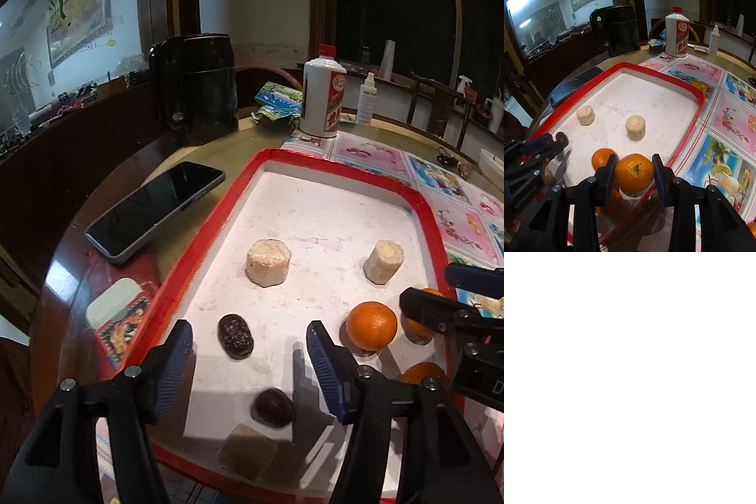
more remote of the point at (609, 152) and the point at (620, 146) - The point at (620, 146).
more remote of the point at (538, 90) and the point at (711, 107) - The point at (538, 90).
more remote of the point at (633, 66) and the point at (663, 175) - The point at (633, 66).
